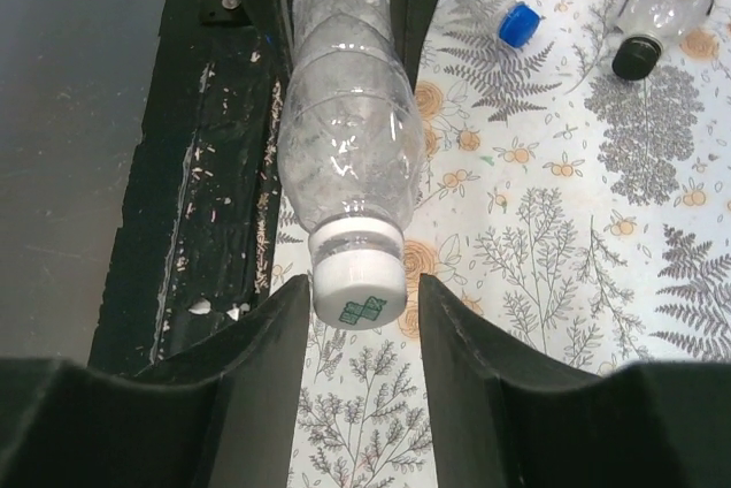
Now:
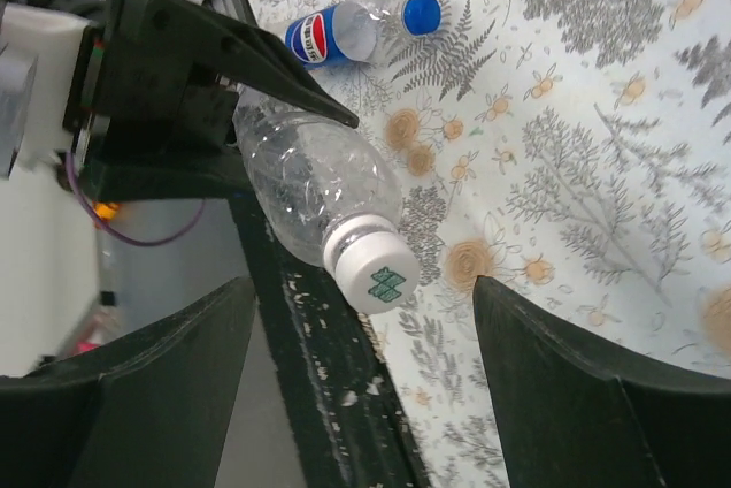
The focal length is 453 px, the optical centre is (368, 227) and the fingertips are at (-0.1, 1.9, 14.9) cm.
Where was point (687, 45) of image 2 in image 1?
[675, 226]
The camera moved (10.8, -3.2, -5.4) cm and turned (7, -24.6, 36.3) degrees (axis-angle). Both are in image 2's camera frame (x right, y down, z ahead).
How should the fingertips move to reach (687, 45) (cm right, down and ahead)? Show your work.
In image 1: (675, 226)
Lens distortion: small
Without the rotation = (675, 226) rotated by (-7, 24.6, -36.3) degrees = (987, -61)
Shift in x = 987 - 687 = 300 px
Pixels from centre = 987 - 368 = 619 px
Depth = (focal length · move right - pixels from centre · move ahead) / shift = (453 · 10.8 - 619 · (-5.4)) / 300 = (4892.4 - (-3342.6)) / 300 = 8235 / 300 = 27.4 cm
Right of the camera ≈ 19.6 cm
Down from the camera ≈ -11.1 cm
From the fingertips = (right, down, depth) - fingertips = (19.6, -11.1, 27.4) - (-0.1, 1.9, 14.9) = (19.7, -13.0, 12.5) cm
Between the fingers? no
